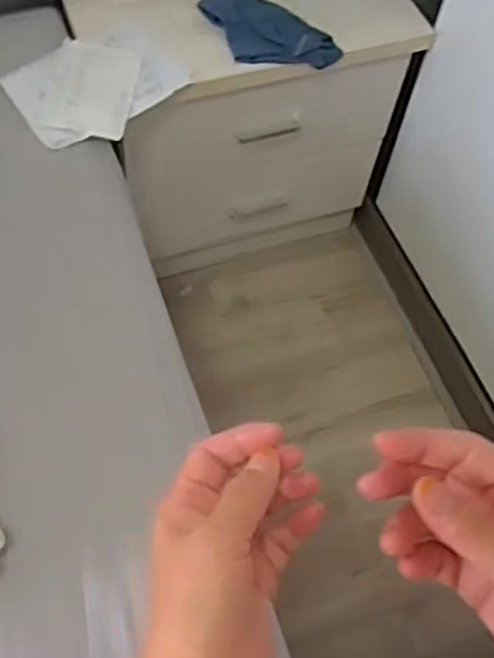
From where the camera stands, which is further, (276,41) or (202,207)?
(202,207)

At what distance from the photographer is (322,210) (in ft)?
4.265

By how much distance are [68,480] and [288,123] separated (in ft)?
2.137

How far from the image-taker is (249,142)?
42.55 inches

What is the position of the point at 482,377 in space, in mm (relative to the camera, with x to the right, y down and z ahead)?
(370, 75, 1174)

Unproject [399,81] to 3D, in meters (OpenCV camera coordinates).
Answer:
(0.227, -0.368, 1.075)

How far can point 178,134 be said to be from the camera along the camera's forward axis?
98.8 centimetres

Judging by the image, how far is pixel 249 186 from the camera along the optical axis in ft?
3.828

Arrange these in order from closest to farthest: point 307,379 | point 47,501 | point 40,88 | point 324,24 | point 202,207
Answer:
point 47,501, point 40,88, point 324,24, point 202,207, point 307,379

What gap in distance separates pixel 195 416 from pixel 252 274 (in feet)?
2.174

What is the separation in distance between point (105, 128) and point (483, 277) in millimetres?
616

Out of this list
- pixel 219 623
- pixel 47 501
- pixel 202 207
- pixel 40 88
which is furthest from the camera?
pixel 202 207

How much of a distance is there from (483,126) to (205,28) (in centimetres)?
41.6

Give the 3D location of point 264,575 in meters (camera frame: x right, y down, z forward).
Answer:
(0.008, 0.124, 0.375)

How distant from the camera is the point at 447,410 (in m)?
1.239

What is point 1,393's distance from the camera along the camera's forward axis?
2.257ft

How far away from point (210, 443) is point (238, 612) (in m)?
0.085

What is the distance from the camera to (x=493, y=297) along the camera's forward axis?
1.122m

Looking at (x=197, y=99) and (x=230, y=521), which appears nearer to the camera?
(x=230, y=521)

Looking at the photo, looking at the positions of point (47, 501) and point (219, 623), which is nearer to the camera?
point (219, 623)

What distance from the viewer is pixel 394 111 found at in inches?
44.63

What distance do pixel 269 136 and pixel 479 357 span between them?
1.574 feet

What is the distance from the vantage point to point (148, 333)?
2.493 feet
